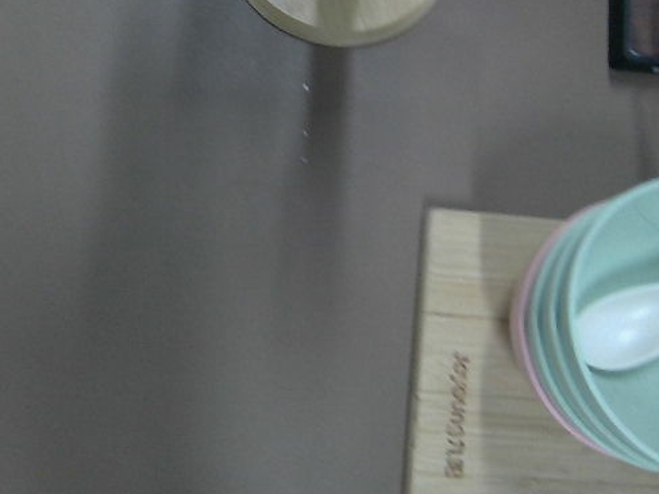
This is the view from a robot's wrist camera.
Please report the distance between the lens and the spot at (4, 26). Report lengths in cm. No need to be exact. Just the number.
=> 37
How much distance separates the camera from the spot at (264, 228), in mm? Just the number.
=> 368
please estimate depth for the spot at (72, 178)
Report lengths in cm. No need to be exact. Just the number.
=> 36
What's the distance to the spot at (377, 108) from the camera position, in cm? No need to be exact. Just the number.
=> 38
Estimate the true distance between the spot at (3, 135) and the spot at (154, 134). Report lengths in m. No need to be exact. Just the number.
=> 0.09
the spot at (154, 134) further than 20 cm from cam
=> yes
